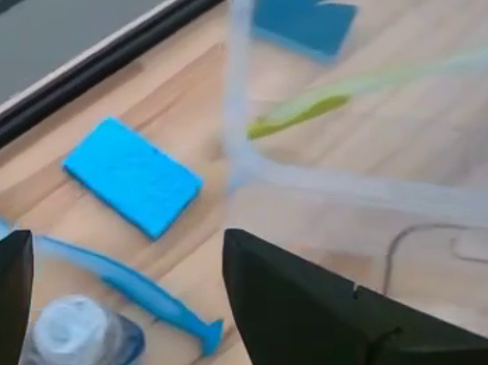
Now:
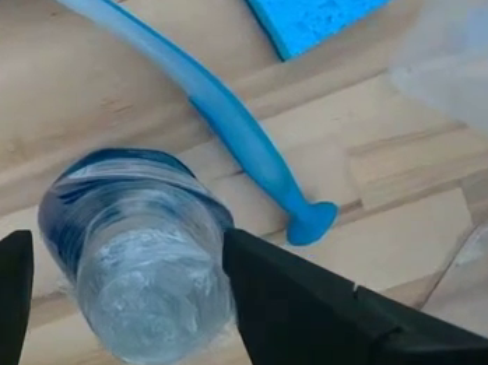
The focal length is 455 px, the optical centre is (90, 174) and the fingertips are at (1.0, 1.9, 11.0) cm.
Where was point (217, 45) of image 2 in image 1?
[112, 243]
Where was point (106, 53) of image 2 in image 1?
[44, 267]
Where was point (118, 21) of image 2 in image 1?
[44, 244]
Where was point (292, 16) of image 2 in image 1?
[146, 213]
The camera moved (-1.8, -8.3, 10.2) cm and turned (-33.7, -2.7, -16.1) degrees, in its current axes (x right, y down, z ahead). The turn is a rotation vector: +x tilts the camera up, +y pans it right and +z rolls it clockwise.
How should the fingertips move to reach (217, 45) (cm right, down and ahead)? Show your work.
Same point in image 1: (112, 243)
Lens distortion: small
Corrected for the turn = (112, 243) rotated by (33.7, 2.7, 16.1) degrees = (156, -28)
Shift in y = -28 - 45 = -73 px
Pixels from centre = -28 - 174 = -202 px
Depth = (focal length × move down - pixels from centre × move ahead) / shift = (455 × (-8.3) - (-202) × 10.2) / (-73) = (-3776.5 - (-2060.4)) / (-73) = -1716.1 / (-73) = 23.5 cm
Right of the camera = (x - centre x) × depth / focal length = (217 - 90) × 23.5 / 455 = 6.6 cm
Down from the camera = (y - centre y) × depth / focal length = (45 - 174) × 23.5 / 455 = -6.7 cm
From the fingertips = (right, down, depth) - fingertips = (6.6, -6.7, 23.5) - (1.0, 1.9, 11.0) = (5.6, -8.6, 12.5) cm
Is that point where the fingertips would close? no
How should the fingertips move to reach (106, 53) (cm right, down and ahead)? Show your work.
Same point in image 1: (44, 267)
Lens distortion: small
Corrected for the turn = (44, 267) rotated by (33.7, 2.7, 16.1) degrees = (78, -22)
Shift in y = -22 - 53 = -75 px
Pixels from centre = -22 - 174 = -196 px
Depth = (focal length × move down - pixels from centre × move ahead) / shift = (455 × (-8.3) - (-196) × 10.2) / (-75) = (-3776.5 - (-1999.2)) / (-75) = -1777.3 / (-75) = 23.7 cm
Right of the camera = (x - centre x) × depth / focal length = (106 - 90) × 23.7 / 455 = 0.8 cm
Down from the camera = (y - centre y) × depth / focal length = (53 - 174) × 23.7 / 455 = -6.3 cm
From the fingertips = (right, down, depth) - fingertips = (0.8, -6.3, 23.7) - (1.0, 1.9, 11.0) = (-0.2, -8.2, 12.7) cm
Is that point where the fingertips would close? no
